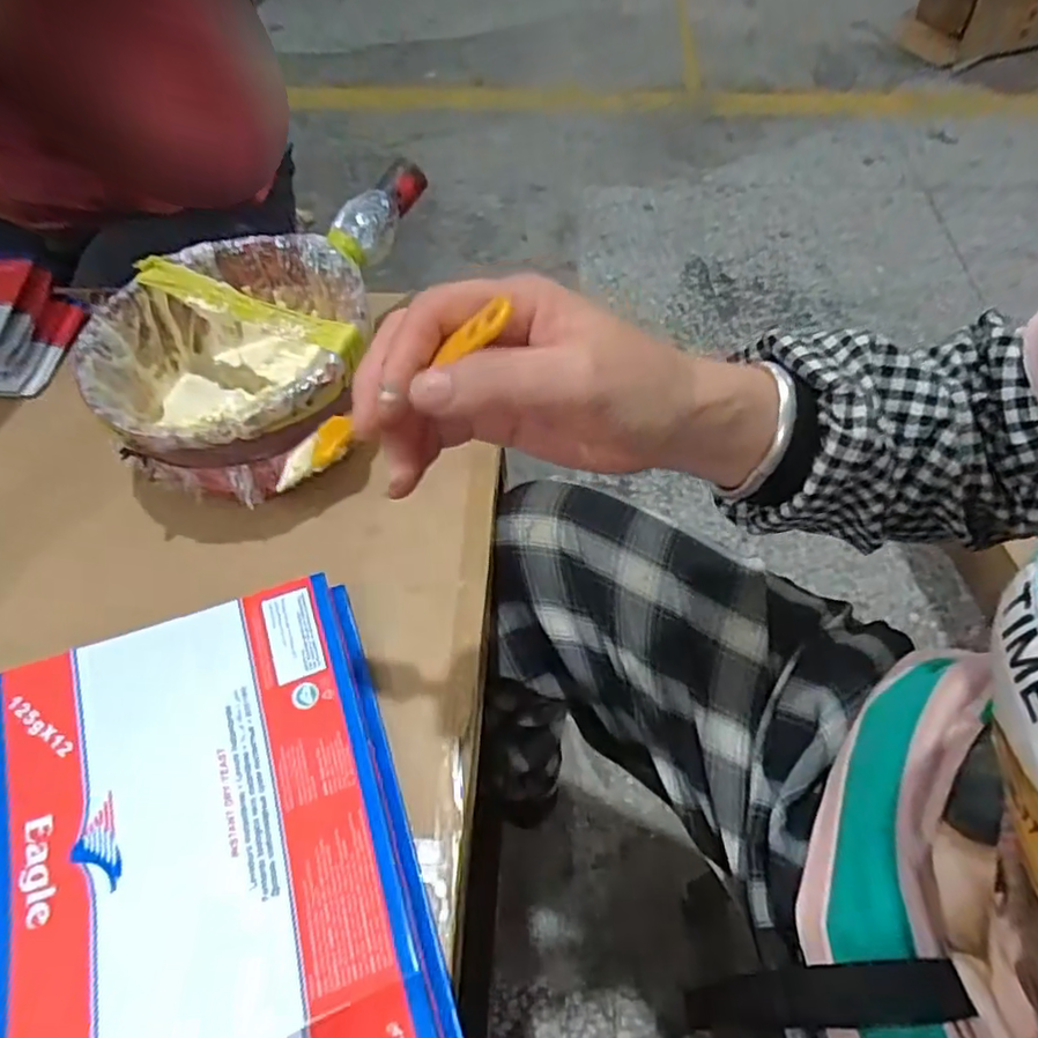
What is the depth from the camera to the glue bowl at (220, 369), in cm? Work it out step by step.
Edge pixels: (79, 336), (367, 336)
Physical size parallel to the image plane ≈ 20.5 cm
Size in pixels = 367 − 79 = 288 px
Focal length ≈ 710 px
Distance from the camera = focal length × physical size ÷ size in pixels = 710 × 20.5 ÷ 288 = 50.5 cm
